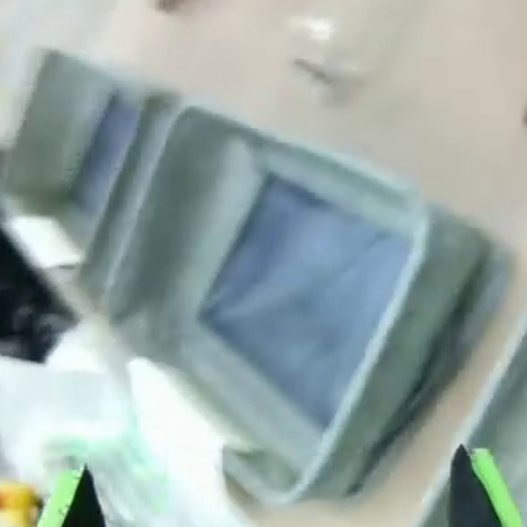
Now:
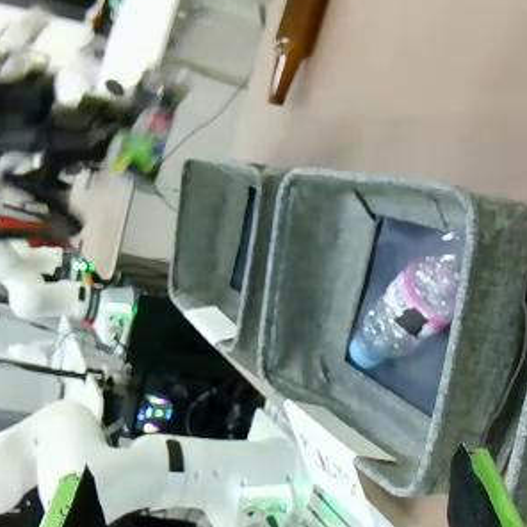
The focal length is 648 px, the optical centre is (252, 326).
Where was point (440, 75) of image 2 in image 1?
[379, 40]
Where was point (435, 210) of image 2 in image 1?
[350, 192]
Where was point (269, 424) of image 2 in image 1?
[84, 356]
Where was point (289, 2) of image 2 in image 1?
out of view
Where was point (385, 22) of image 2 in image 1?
out of view
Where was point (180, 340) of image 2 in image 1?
out of view
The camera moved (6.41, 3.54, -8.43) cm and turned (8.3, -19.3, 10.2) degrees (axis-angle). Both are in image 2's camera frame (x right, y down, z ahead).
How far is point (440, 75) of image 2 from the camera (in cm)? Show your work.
In image 1: (379, 40)
Lens distortion: too large to triangulate
Depth: about 59.8 cm
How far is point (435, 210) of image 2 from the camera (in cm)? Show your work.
In image 1: (350, 192)
Lens distortion: too large to triangulate
Depth: about 55.6 cm
